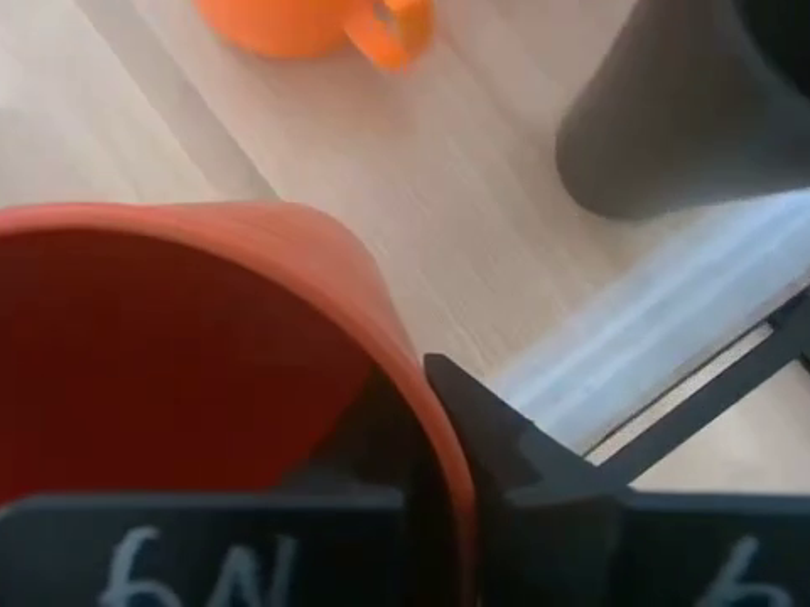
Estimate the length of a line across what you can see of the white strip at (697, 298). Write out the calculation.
Real size ≈ 4.9 cm
Edges: (660, 247), (730, 342)
Size in pixels = √((730 - 660)² + (342 - 247)²) = 118 px
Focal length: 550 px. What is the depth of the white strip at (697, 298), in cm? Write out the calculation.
Distance = focal length · real size / size in pixels = 550 · 4.9 / 118 = 22.8 cm
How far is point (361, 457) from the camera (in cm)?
6.6
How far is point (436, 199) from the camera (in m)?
0.234
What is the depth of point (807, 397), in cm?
35.6
